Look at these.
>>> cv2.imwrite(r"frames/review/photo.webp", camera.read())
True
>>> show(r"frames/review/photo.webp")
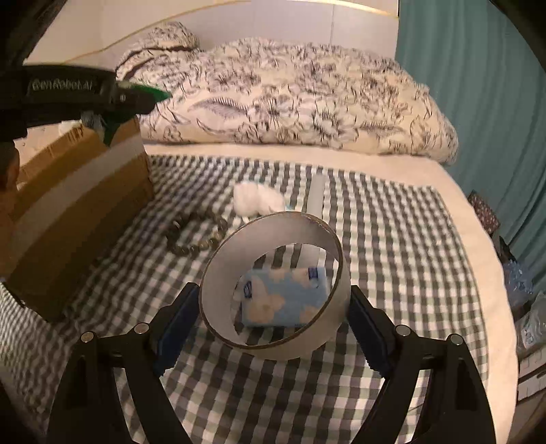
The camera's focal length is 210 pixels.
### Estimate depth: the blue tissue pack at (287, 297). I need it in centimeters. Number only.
17

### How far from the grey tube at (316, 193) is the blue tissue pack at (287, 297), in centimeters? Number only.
17

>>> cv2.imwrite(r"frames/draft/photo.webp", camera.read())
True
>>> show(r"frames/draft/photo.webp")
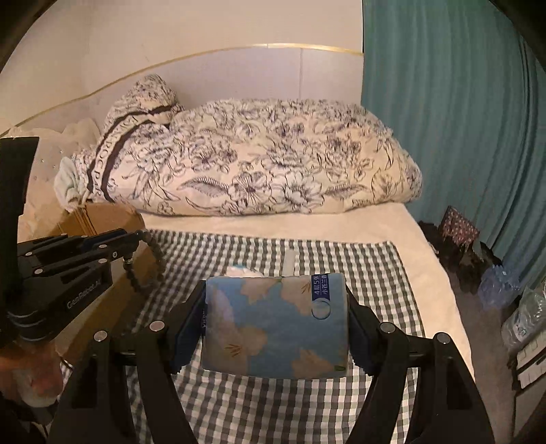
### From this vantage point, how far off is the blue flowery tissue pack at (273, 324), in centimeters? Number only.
9

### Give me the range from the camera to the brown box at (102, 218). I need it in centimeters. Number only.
34

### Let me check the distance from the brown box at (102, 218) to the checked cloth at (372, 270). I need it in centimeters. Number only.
57

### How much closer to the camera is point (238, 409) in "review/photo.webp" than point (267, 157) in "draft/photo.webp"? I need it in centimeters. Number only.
41

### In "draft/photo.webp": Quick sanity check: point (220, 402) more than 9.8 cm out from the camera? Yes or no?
yes

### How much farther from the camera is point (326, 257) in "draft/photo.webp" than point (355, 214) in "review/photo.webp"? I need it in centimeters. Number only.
14

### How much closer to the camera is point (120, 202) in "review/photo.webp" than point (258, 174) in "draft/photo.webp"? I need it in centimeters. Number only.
28

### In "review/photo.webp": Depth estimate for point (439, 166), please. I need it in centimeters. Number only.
43

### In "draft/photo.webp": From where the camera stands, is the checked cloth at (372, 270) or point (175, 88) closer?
checked cloth at (372, 270)

